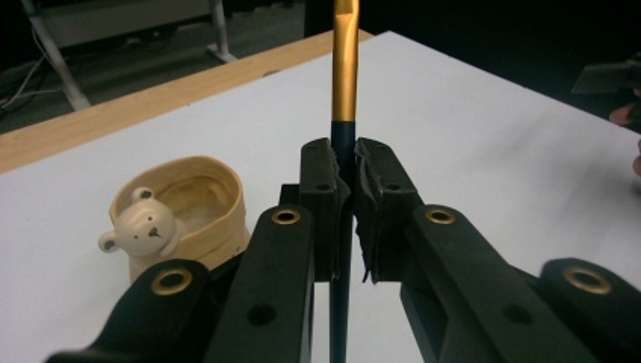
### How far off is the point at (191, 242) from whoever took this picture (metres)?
about 0.181 meters

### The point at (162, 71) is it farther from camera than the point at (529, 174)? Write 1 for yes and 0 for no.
1

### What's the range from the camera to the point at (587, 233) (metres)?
about 0.298 meters

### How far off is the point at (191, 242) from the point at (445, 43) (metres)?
about 1.103 meters

